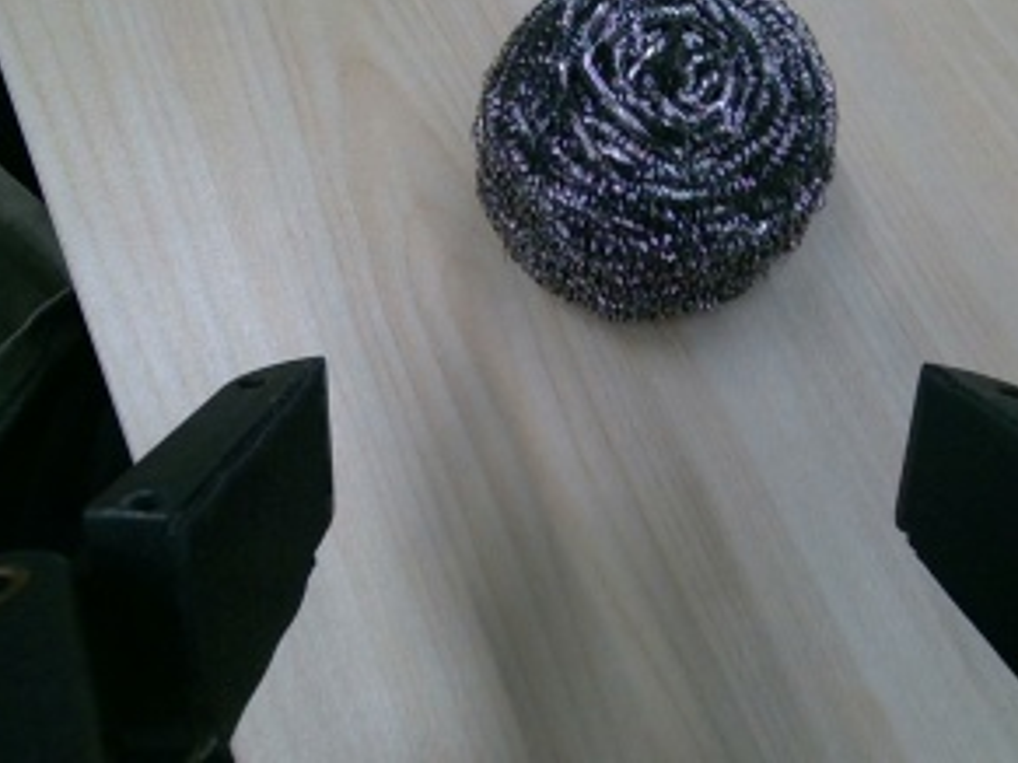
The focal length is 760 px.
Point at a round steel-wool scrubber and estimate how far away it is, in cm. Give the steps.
Location: (659, 124)
Opposite edges: (519, 28), (793, 247)
Size in the image = sqrt((793 - 519)**2 + (247 - 28)**2) = 351 px
Actual size ~ 5.8 cm
Distance = focal length * actual size / size in the image = 760 * 5.8 / 351 = 12.6 cm
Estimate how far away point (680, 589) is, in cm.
13.8
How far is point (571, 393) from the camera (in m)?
0.146
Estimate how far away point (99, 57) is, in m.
0.162
